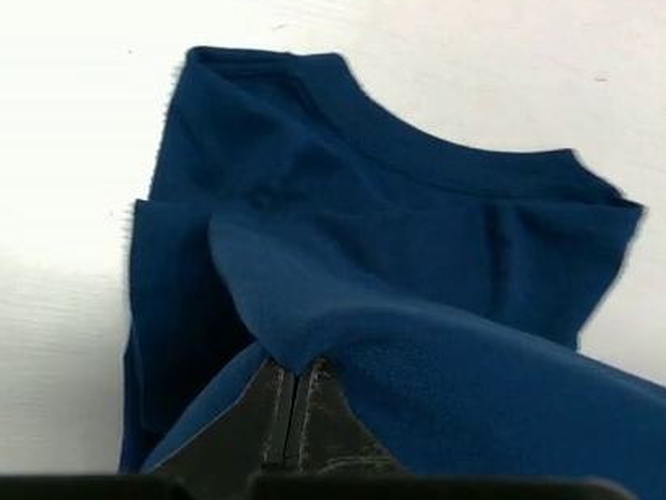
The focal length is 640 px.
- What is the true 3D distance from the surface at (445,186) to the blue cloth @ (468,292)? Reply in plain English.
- From the surface at (445,186) to the blue cloth @ (468,292) it is 5.7 centimetres.
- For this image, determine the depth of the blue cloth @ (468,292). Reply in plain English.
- By my estimate, the blue cloth @ (468,292) is 33.9 centimetres from the camera.
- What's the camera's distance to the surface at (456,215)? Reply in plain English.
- The camera sees the surface at (456,215) at a depth of 33.8 centimetres.
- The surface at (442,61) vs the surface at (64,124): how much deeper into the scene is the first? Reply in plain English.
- Taking the surface at (64,124) as the reference, the surface at (442,61) is farther away by 5.7 centimetres.
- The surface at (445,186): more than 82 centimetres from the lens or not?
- No.
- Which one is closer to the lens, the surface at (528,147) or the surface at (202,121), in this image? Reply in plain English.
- Of the two, the surface at (528,147) and the surface at (202,121), the one nearest the camera is the surface at (202,121).
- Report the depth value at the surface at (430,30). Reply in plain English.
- Seen from the camera, the surface at (430,30) lies at a depth of 33.6 centimetres.
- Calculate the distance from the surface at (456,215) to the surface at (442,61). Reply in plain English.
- The real-world distance between the surface at (456,215) and the surface at (442,61) is approximately 8.0 centimetres.
